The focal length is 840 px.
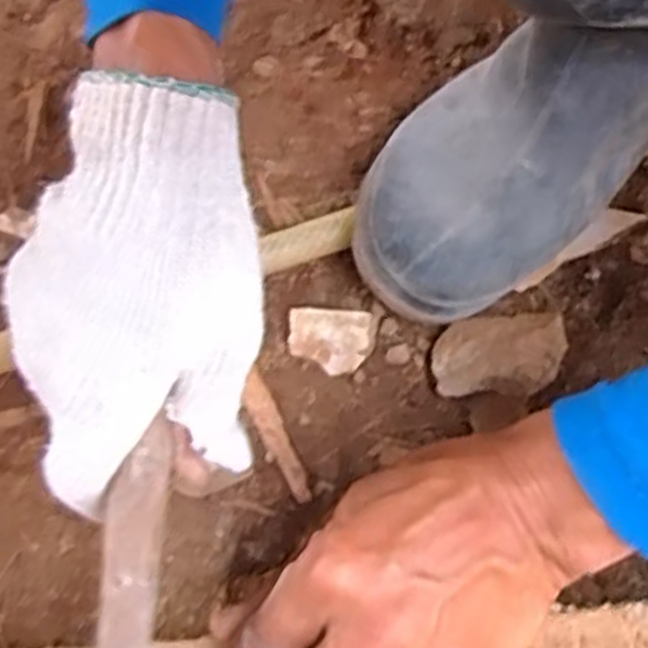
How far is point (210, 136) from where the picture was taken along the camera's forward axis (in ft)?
0.973

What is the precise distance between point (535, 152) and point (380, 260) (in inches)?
3.43

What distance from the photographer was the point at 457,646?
29.5 cm

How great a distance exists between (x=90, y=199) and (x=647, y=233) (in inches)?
11.12

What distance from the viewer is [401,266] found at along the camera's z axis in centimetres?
38.4

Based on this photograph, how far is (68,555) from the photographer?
397mm

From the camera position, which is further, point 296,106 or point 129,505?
point 296,106

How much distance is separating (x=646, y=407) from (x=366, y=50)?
0.967 ft

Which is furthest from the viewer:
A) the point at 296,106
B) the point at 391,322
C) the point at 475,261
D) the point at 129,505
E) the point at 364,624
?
the point at 296,106

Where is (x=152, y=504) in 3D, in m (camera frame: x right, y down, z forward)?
(-0.060, 0.062, 0.313)

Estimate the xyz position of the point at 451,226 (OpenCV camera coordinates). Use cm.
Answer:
(6.0, -4.6, 38.8)

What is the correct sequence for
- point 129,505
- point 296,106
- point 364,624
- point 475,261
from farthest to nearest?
point 296,106
point 475,261
point 129,505
point 364,624

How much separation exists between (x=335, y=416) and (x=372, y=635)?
13.9 cm

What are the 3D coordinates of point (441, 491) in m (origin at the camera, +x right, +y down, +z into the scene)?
(0.042, 0.058, 0.309)

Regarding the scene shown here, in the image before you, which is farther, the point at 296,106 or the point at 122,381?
the point at 296,106

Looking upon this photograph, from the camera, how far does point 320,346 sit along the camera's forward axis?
419 millimetres

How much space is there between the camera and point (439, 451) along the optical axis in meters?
0.326

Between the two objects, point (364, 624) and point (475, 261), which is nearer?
point (364, 624)

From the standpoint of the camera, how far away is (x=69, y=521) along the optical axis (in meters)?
0.402

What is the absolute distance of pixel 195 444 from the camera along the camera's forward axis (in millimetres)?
328

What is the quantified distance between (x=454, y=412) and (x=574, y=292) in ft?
0.298

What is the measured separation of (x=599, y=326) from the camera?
1.362 feet

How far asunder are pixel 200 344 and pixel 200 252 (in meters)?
0.032
